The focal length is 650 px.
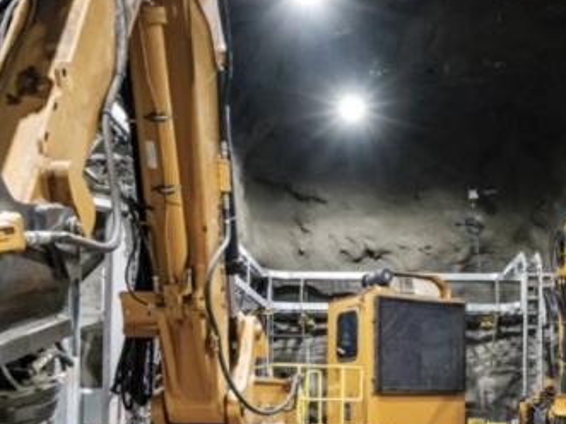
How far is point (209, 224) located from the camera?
10.8 ft

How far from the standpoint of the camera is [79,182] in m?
1.82

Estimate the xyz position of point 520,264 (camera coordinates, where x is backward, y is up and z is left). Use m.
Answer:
(-12.05, -1.00, -4.58)

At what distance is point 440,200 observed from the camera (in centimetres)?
1408

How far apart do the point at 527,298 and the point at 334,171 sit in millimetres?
5027

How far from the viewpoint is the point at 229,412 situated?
11.7 feet

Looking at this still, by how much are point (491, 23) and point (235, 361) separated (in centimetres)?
1160

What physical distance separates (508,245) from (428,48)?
14.9ft

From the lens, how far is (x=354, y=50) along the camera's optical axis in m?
14.1

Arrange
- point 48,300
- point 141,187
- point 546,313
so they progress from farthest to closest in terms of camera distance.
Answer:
point 546,313
point 141,187
point 48,300

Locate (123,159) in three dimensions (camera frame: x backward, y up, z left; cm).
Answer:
(-689, 50, 154)

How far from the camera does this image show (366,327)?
8564 millimetres

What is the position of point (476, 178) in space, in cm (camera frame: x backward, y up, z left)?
(-1409, 74, -428)

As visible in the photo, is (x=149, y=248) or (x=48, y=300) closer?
(x=48, y=300)

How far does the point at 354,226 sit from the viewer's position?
1423cm

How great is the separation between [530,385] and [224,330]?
10344mm

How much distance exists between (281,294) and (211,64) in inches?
403

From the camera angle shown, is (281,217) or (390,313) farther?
(281,217)

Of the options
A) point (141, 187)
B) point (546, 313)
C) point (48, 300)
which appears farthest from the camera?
point (546, 313)

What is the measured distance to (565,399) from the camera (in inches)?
290

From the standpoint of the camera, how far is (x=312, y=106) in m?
14.5

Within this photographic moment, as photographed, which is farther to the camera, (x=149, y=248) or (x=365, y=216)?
(x=365, y=216)

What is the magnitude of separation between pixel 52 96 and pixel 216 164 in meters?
1.53
